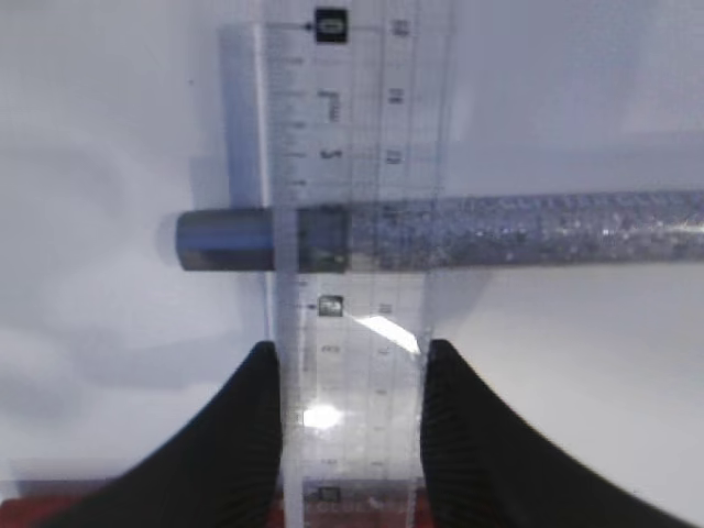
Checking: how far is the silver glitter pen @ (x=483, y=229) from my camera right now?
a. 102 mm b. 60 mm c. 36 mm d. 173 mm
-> a
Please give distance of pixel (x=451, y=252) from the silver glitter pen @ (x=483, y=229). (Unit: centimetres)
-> 0.8 cm
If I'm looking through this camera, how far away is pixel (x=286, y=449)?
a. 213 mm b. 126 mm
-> b
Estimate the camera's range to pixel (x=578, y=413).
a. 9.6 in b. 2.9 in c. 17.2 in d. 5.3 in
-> d
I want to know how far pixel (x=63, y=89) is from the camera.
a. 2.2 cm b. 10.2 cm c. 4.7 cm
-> b
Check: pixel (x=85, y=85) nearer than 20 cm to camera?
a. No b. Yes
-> b
